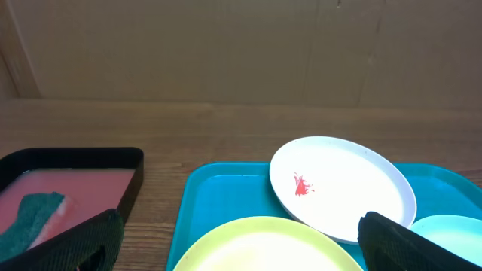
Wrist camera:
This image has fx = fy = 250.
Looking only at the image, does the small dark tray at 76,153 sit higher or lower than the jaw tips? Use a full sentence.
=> The small dark tray at 76,153 is higher in the image.
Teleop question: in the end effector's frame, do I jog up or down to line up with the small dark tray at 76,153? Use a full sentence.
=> For pointing at the small dark tray at 76,153, the required vertical shift in the end effector's frame is down.
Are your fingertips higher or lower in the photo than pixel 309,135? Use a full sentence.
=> The fingertips are lower in the photo.
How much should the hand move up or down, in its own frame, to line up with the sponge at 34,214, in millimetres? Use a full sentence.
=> The gripper's vertical error to the sponge at 34,214, expressed in its own frame, is 120 mm down.
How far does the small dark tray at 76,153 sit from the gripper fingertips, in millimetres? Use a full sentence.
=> The small dark tray at 76,153 lies roughly 356 mm from the fingertips.
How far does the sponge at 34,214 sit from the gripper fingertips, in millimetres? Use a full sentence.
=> The sponge at 34,214 lies roughly 285 mm from the fingertips.
